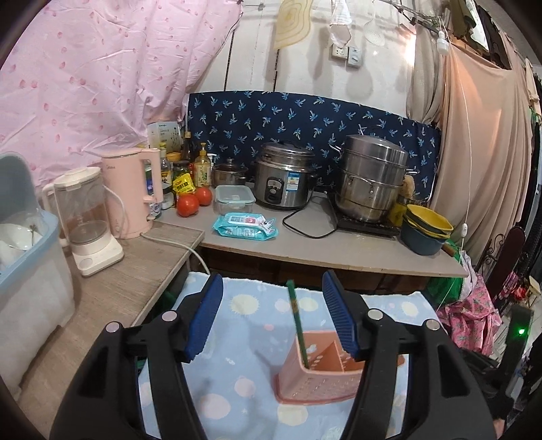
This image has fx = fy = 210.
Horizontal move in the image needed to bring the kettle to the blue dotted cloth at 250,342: right.
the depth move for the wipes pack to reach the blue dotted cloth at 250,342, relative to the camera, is closer
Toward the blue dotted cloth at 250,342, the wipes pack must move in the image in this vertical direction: down.
